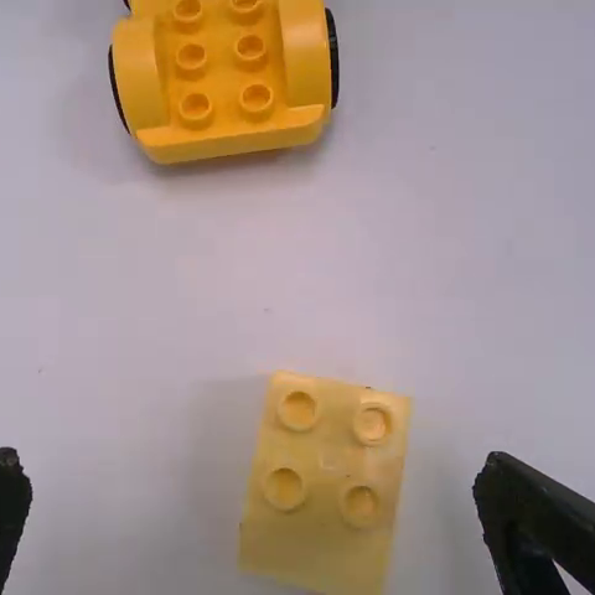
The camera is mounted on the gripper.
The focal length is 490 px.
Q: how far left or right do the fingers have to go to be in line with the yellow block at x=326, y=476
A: 1.7cm to the right
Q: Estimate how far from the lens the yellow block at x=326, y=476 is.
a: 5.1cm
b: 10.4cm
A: b
